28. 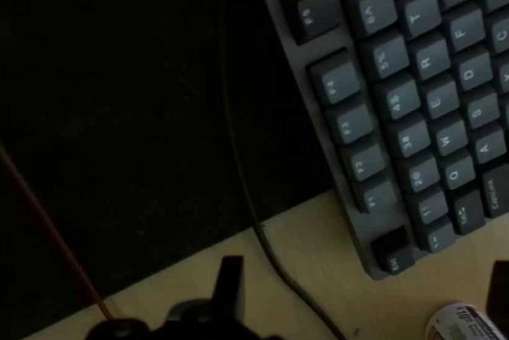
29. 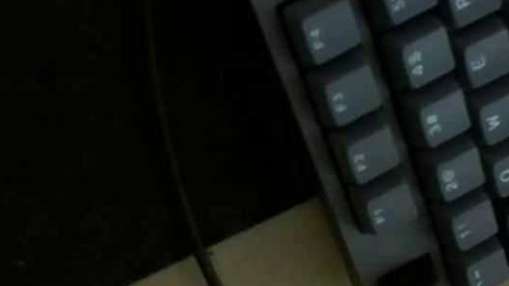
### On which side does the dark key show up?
Right

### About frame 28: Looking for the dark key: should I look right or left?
Right

